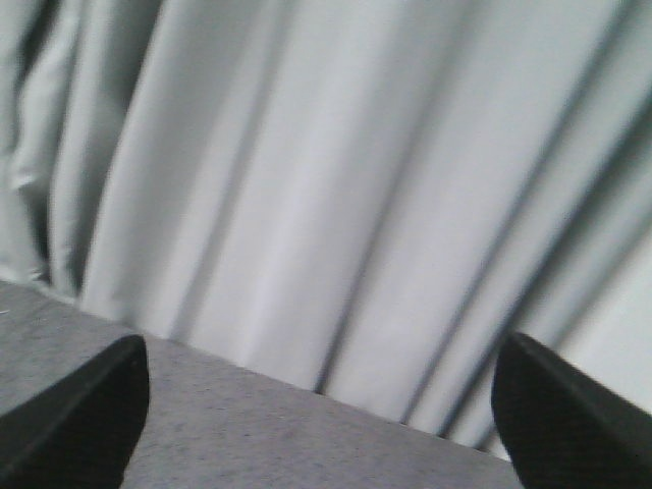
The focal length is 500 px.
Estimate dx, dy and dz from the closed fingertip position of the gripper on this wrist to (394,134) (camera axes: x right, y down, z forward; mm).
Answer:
(60, -123, 344)

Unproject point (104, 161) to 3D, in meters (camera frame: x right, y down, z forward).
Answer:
(-0.220, -0.071, 0.492)

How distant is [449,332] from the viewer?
0.523 metres

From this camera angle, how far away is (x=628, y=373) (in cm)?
50.9

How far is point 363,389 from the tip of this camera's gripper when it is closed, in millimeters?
469

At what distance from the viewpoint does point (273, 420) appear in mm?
523

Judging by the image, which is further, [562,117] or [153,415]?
[153,415]

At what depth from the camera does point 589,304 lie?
0.506 metres

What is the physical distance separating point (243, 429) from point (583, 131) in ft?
1.381

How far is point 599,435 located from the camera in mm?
77

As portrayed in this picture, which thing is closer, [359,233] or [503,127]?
[503,127]

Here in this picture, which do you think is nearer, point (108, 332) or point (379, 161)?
point (379, 161)

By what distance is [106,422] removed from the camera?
0.298ft

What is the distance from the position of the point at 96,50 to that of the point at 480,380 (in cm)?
50.0

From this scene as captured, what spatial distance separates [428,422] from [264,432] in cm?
18.5

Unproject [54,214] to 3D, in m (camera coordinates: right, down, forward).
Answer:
(-0.273, -0.019, 0.499)

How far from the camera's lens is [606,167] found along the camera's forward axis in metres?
0.458

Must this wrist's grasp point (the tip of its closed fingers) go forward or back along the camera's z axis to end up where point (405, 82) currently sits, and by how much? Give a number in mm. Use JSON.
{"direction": "forward", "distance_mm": 322}

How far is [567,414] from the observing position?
86 millimetres

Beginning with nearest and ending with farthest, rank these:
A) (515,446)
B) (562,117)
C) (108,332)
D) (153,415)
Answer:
(515,446) → (562,117) → (153,415) → (108,332)

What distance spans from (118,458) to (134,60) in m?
0.441

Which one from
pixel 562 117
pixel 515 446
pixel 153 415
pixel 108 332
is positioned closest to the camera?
pixel 515 446

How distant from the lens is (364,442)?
1.767ft

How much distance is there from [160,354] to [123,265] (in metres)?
0.106

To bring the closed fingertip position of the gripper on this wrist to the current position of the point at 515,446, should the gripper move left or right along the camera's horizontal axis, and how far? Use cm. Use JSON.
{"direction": "right", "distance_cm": 3.8}

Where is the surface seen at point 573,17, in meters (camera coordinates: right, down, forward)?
(0.193, -0.171, 0.400)

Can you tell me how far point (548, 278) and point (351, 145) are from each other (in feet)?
0.792
